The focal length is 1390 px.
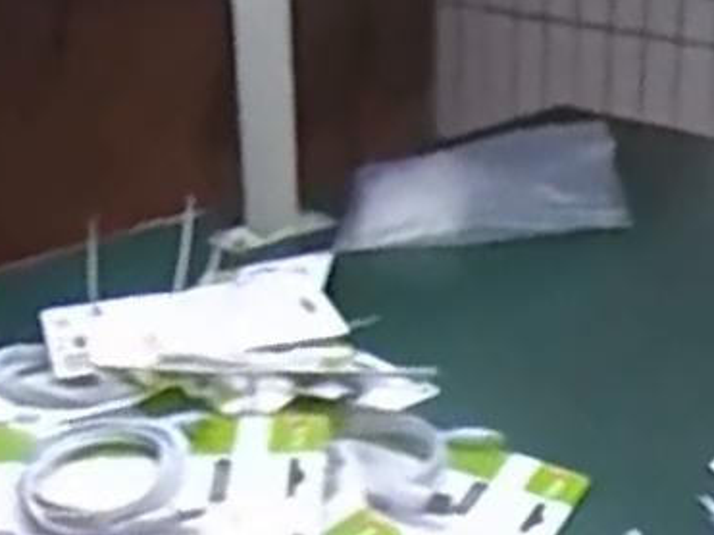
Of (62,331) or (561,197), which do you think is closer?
(62,331)

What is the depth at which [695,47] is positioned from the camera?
183.4 centimetres

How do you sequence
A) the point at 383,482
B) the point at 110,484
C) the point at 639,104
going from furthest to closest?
the point at 639,104 → the point at 383,482 → the point at 110,484

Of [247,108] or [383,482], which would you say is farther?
[247,108]

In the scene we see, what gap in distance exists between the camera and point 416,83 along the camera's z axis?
226.4 centimetres

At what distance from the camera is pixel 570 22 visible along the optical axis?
6.415 ft

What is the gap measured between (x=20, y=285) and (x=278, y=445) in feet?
1.207

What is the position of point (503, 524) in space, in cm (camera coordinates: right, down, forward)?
(7.3, 12.9, 69.3)

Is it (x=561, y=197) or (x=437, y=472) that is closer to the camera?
(x=437, y=472)

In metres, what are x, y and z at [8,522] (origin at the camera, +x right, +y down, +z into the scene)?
(-0.161, 0.118, 0.639)

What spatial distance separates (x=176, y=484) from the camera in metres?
0.649

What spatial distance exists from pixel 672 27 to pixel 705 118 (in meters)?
0.130

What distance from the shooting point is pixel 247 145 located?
3.398 feet

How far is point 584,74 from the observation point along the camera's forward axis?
6.349 feet

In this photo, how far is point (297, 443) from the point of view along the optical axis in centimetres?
68.7

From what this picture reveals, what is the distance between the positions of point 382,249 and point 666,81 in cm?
96.9

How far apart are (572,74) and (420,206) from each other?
0.906 meters

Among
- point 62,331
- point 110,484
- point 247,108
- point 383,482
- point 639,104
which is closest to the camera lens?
point 110,484

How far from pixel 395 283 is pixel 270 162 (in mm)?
146

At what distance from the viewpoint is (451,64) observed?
2.003 meters

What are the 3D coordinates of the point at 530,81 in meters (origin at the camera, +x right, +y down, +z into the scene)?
(0.247, -0.264, 1.973)

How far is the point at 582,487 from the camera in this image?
72.9 cm
